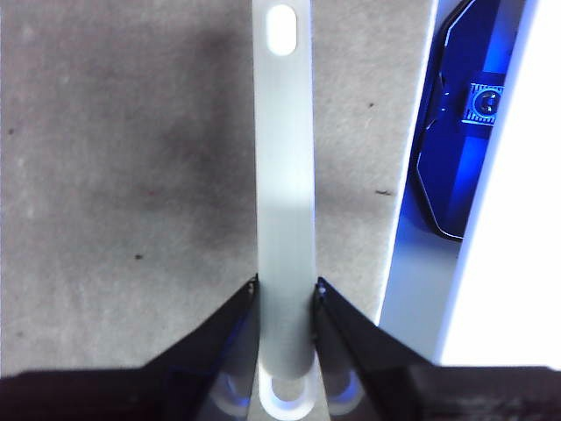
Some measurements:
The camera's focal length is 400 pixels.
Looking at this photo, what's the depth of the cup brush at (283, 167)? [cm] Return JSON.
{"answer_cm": 11.6}
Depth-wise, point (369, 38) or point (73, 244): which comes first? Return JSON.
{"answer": "point (369, 38)"}
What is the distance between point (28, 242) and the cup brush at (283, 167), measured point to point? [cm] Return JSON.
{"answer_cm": 24.5}
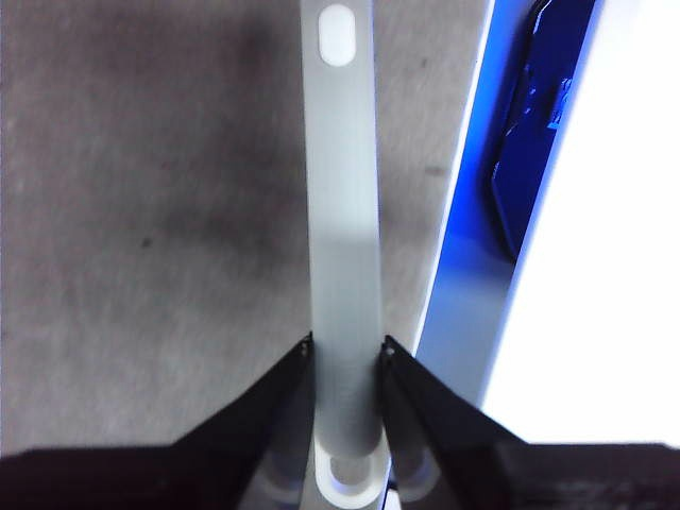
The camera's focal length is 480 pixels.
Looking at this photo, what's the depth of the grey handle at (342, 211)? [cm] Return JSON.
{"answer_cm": 11.7}
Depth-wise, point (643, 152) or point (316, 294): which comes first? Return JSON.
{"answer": "point (316, 294)"}
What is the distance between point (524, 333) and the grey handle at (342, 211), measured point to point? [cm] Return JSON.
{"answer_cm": 16.7}
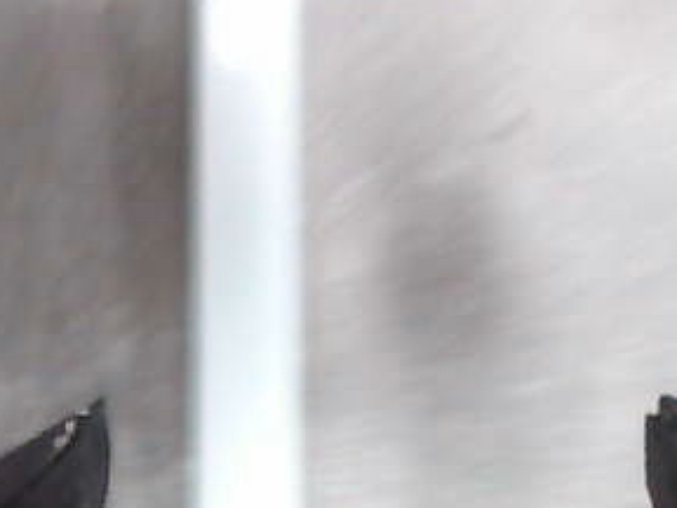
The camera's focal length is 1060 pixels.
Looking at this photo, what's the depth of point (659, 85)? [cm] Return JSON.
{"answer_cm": 25.8}
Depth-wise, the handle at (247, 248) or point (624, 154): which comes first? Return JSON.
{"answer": "handle at (247, 248)"}
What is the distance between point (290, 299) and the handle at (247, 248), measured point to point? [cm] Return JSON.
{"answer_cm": 1.3}
